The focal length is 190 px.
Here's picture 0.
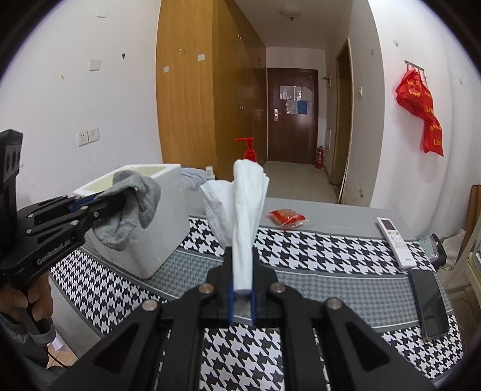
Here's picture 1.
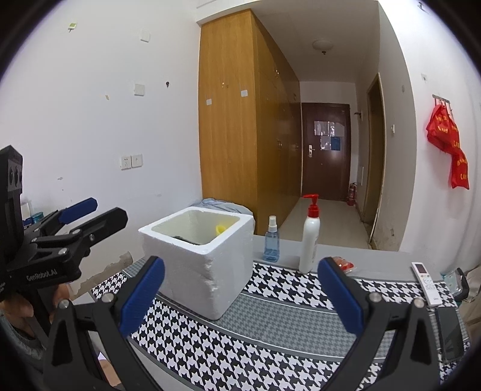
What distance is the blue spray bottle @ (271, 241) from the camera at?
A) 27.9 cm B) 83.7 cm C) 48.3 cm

C)

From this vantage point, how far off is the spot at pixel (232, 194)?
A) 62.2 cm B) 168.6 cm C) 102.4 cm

B)

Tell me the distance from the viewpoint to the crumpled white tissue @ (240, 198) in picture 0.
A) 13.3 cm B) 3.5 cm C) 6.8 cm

A)

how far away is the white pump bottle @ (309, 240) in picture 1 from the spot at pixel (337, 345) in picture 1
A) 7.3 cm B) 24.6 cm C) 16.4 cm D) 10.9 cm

B)

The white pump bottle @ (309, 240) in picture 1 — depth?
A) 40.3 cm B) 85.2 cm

A)

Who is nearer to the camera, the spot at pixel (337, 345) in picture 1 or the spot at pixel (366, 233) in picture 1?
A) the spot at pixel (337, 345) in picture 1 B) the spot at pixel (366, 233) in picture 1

A)

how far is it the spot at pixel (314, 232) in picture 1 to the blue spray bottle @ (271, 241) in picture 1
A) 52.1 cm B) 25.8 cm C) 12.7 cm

C)

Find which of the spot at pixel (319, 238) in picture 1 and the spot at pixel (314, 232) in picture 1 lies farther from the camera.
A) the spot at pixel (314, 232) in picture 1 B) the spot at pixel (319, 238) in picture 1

B)

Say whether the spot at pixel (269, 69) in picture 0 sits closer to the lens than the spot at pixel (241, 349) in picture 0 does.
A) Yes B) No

B)

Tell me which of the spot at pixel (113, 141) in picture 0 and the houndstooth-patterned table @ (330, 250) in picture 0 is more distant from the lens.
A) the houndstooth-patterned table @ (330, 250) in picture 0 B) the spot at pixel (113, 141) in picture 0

B)

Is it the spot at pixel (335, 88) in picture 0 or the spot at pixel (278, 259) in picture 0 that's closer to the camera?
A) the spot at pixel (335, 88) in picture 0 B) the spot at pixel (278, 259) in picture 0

B)

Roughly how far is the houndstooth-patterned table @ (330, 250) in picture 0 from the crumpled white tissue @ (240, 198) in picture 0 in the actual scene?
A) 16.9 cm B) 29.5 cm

B)

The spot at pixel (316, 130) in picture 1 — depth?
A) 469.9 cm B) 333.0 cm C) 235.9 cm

B)

